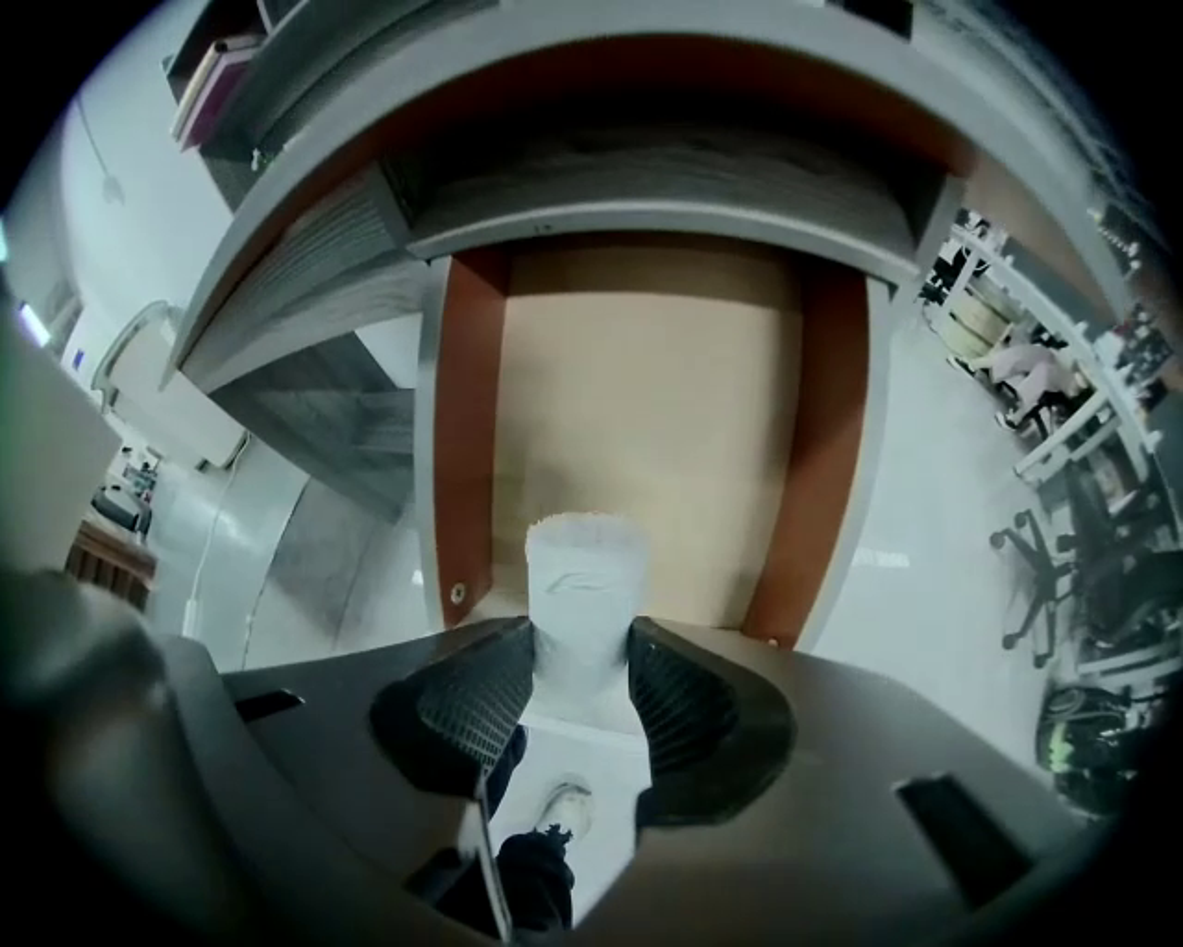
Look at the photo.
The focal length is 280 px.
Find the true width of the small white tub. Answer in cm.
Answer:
4.0 centimetres
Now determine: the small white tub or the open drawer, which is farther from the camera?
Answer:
The open drawer
